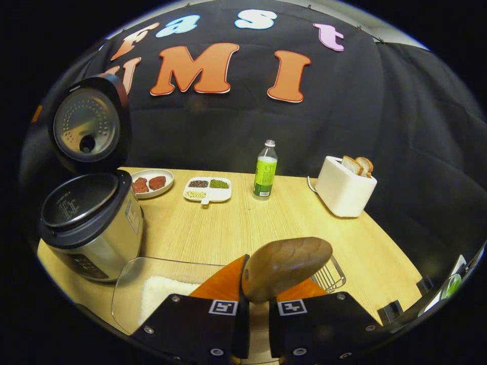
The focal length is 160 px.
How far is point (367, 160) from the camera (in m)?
0.429
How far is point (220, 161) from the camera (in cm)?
70.9
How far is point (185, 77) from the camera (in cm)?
47.1
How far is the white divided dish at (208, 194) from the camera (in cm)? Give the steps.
Actual span ≈ 16.2 cm
Opposite edges: (183, 191), (231, 191)
Span in the image = 231 - 183 = 48 px
Distance = focal length · actual span / span in the image = 160 · 16.2 / 48 = 54.0 cm
